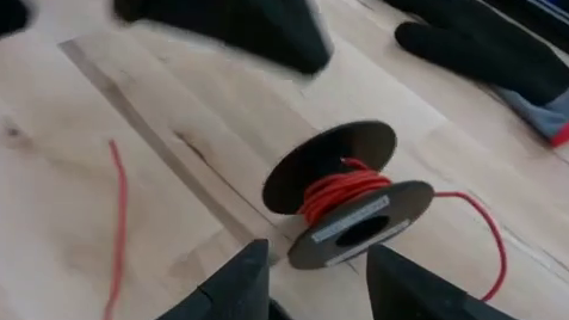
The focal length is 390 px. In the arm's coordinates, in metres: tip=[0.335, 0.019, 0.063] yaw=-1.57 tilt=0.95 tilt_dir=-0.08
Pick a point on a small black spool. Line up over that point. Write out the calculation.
Small black spool: pixel (348, 196)
Where the gripper would land: (291, 318)
Gap right in the image ≈ 0.017 m
Gap up in the image ≈ 0.037 m
Image right, in the arm's axes = (cos(yaw), sin(yaw)) = (cos(-1.57), sin(-1.57)) = (0.001, -1.000)
Image up, in the arm's axes = (-sin(yaw), cos(yaw)) = (1.000, 0.001)
Move = gap right × image right + gap up × image up = 0.017 × (0.001, -1.000) + 0.037 × (1.000, 0.001) = (0.037, -0.017) m
New position = tip + move = (0.335, 0.019) + (0.037, -0.017) = (0.372, 0.002) m
Length of the move = √(0.037² + (-0.017)²) = 0.041 m
Lined up before moving (within 0.02 m)? 0.041 ≥ 0.02, so no
